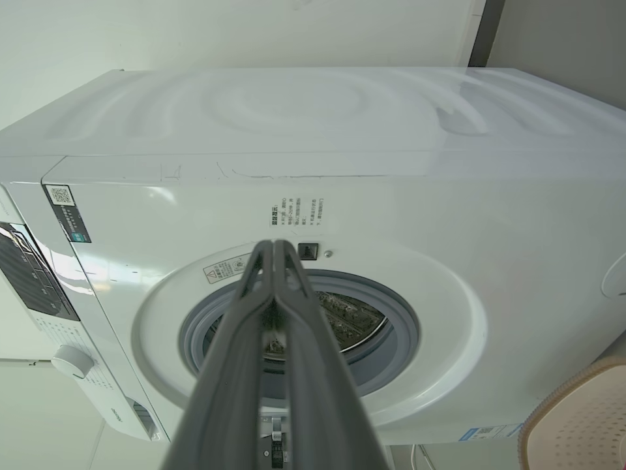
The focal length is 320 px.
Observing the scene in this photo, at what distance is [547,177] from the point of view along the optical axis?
30.8cm

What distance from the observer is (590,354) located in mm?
511

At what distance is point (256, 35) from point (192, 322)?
65.1cm

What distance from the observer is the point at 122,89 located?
1.585 ft

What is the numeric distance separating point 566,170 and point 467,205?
0.307 ft

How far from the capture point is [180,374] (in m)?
0.484

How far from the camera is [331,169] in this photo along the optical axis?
29.1 centimetres

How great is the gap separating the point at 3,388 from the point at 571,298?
191.0cm

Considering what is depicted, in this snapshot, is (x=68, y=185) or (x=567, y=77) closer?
(x=68, y=185)

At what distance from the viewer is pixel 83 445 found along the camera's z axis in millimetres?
1078

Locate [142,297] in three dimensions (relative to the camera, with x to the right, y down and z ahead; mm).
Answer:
(-196, 73, 347)

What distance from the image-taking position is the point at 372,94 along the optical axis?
0.516 meters

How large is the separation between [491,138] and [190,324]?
16.61 inches

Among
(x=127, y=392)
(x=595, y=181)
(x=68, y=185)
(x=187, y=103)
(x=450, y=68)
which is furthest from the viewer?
(x=450, y=68)

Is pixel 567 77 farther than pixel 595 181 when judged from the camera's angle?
Yes

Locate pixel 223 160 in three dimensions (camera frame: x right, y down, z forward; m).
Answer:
(-0.084, -0.071, 0.293)

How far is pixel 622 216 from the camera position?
0.346 metres

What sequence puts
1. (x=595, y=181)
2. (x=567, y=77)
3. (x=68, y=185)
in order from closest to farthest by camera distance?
1. (x=68, y=185)
2. (x=595, y=181)
3. (x=567, y=77)

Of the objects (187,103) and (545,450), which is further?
(545,450)

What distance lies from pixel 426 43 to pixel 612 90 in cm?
39.1

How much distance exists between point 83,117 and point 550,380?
2.578 ft

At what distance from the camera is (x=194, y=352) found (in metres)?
0.447

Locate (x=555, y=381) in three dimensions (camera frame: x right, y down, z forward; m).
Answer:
(0.388, 0.235, 0.554)
